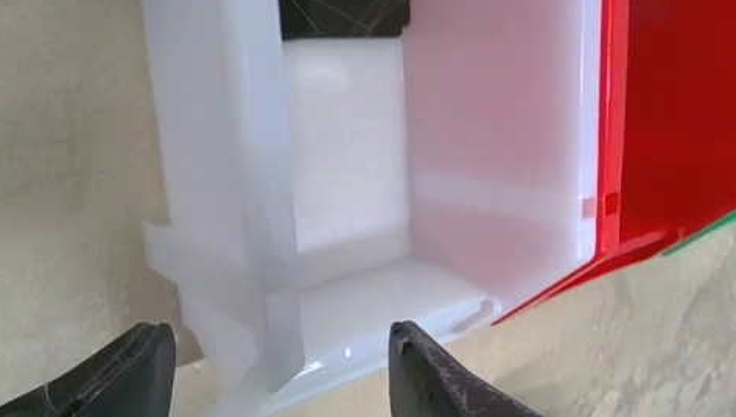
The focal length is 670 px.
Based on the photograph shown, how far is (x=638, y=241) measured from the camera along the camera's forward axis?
0.965ft

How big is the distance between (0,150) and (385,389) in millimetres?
176

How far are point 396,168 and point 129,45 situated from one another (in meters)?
0.112

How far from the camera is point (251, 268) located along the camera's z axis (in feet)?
0.485

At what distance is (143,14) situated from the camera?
0.194 meters

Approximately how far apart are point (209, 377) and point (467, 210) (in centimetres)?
10.9

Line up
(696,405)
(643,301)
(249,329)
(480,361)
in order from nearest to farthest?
(249,329) < (480,361) < (643,301) < (696,405)

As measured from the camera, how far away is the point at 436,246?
263 mm

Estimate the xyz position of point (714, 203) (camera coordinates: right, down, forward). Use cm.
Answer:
(13.9, -0.2, 28.0)

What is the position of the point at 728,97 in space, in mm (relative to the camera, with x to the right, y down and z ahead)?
(141, -43, 273)

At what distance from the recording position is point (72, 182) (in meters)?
0.189

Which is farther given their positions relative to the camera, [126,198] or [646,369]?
[646,369]

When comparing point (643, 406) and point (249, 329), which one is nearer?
point (249, 329)

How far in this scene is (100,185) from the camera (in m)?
0.195

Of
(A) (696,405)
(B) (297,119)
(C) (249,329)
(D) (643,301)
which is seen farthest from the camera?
(A) (696,405)

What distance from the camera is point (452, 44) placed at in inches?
9.34

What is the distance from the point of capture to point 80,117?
188mm

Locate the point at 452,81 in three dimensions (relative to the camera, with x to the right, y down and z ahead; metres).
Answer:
(0.029, -0.045, 0.240)

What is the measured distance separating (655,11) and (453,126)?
114mm

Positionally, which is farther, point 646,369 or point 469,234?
point 646,369

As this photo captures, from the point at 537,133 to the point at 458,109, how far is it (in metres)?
0.035

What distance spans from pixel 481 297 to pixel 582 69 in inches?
3.38

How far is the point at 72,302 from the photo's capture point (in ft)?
0.637
